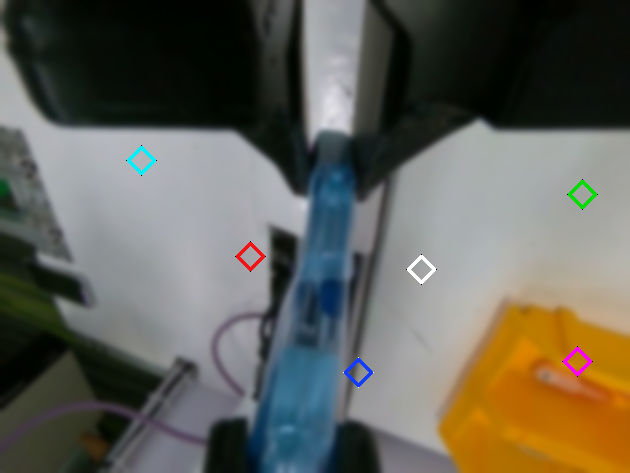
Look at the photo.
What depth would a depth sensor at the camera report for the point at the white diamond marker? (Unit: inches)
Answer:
16.7 in
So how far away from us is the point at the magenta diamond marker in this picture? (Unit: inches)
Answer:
13.0 in
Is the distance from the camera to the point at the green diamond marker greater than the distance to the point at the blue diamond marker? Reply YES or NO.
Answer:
NO
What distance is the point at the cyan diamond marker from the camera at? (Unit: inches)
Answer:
19.3 in
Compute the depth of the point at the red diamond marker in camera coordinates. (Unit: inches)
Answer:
20.3 in
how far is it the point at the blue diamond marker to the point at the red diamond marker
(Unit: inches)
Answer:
9.1 in
